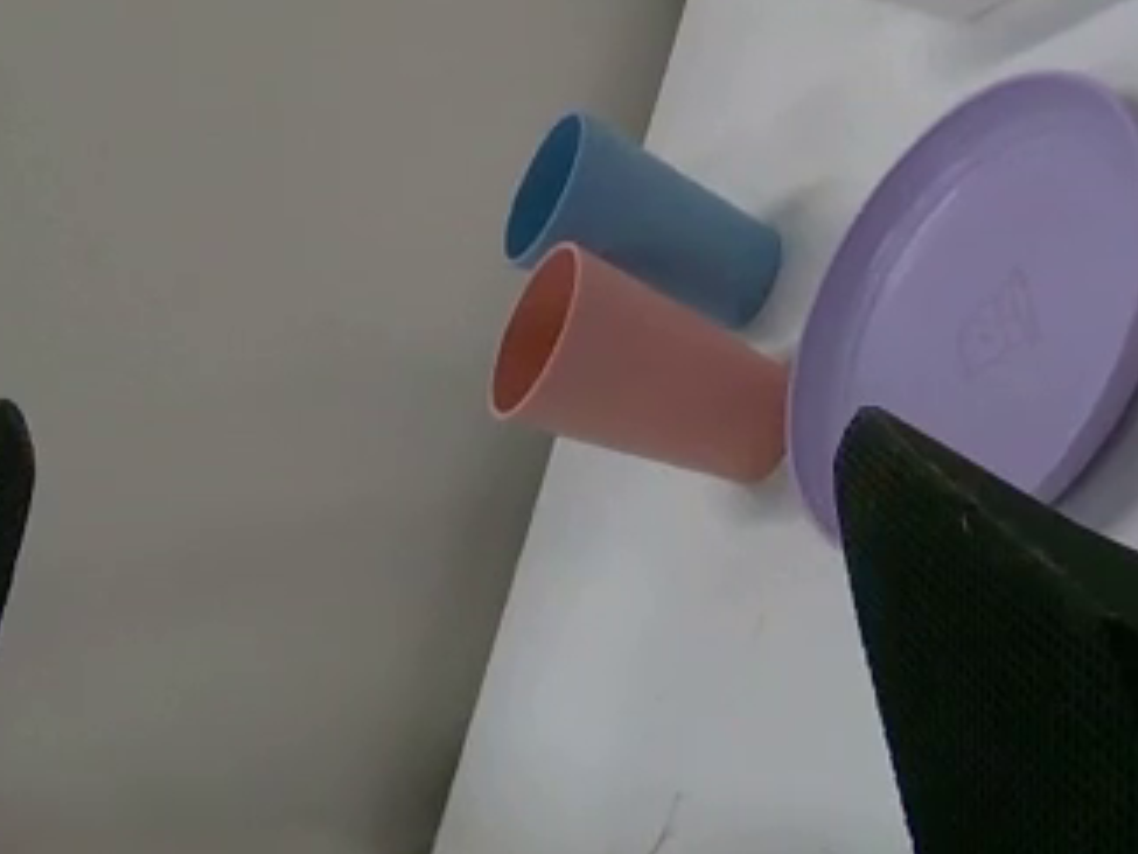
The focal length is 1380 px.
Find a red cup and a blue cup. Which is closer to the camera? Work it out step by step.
Red cup: pixel (611, 365), depth ≈ 60.3 cm
Blue cup: pixel (597, 190), depth ≈ 67.9 cm
Comparison: 60.3 < 67.9
Answer: red cup
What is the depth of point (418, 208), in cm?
99.0
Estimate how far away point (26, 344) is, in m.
0.88
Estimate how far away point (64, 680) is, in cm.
84.7
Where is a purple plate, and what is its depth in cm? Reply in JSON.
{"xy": [992, 295], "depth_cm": 53.0}
